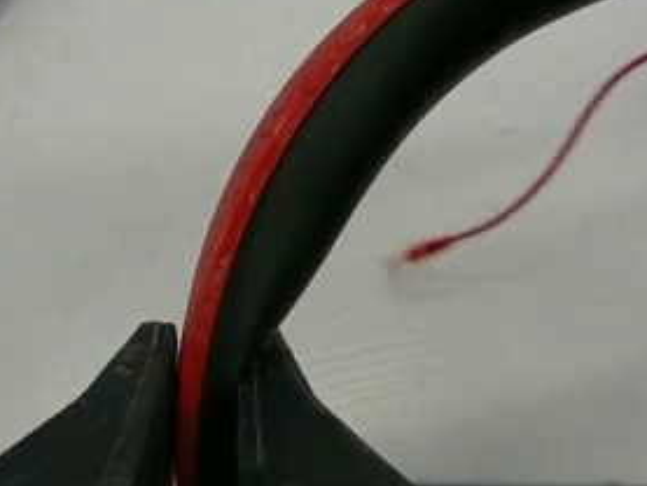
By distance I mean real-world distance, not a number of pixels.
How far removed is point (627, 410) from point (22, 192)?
27.8 cm

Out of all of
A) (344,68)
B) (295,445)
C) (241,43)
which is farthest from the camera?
(241,43)

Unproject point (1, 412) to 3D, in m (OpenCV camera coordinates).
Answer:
(-0.123, 0.065, 0.338)

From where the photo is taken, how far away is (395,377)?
1.271ft

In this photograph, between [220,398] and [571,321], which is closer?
[220,398]

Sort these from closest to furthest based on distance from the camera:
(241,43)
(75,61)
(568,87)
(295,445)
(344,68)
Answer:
(295,445) < (344,68) < (75,61) < (241,43) < (568,87)

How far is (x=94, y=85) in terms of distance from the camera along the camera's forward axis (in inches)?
16.07

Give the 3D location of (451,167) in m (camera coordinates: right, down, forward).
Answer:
(0.060, -0.036, 0.440)

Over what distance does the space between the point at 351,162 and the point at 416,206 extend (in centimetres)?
30.8

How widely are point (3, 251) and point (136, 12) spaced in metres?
0.138

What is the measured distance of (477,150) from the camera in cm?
44.8

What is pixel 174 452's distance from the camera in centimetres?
12.3

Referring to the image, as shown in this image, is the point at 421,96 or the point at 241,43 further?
the point at 241,43

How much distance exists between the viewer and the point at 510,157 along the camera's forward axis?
452 mm

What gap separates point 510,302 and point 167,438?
1.036 feet

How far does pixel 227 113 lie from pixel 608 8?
0.229 metres

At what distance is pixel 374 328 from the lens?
0.394m

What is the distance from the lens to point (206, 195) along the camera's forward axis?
401mm

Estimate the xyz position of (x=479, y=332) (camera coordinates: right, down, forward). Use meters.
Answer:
(0.067, 0.039, 0.407)

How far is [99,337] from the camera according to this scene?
36.1 centimetres

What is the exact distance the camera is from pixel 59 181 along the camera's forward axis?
38.5 cm

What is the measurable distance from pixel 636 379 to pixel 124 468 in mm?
366

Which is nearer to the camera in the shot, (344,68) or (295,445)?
(295,445)
